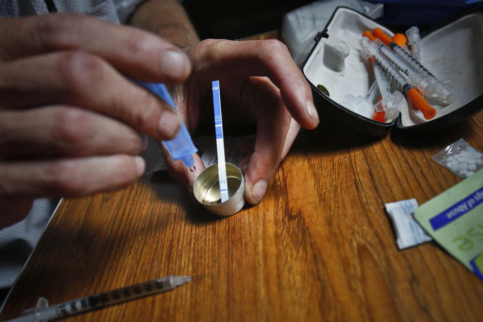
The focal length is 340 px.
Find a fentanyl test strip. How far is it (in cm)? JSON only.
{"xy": [219, 142], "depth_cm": 27.7}
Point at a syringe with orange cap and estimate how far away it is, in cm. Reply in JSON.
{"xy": [398, 78], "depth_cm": 32.4}
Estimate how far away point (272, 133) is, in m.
0.275
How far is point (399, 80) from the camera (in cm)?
32.2
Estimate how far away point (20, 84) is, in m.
0.179
